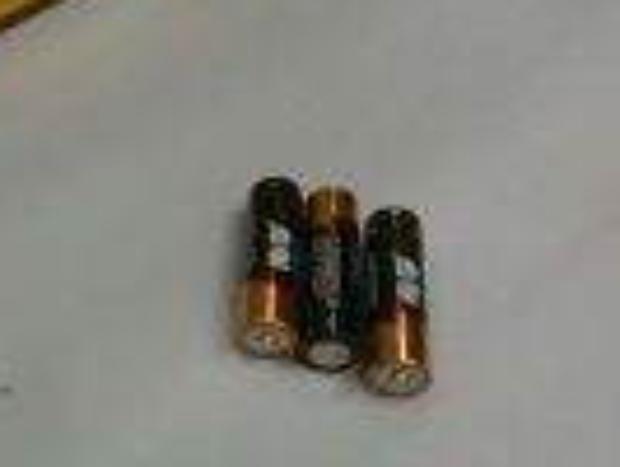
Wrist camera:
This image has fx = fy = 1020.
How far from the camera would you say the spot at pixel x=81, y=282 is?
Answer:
The depth is 0.253m.
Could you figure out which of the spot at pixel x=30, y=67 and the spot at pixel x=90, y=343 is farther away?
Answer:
The spot at pixel x=30, y=67.
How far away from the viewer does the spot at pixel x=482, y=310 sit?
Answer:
Looks like 0.268m.
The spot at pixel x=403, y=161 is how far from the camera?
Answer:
Around 0.301m.
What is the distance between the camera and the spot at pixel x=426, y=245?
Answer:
Depth: 0.281m.
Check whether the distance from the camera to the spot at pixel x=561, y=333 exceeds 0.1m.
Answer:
Yes.
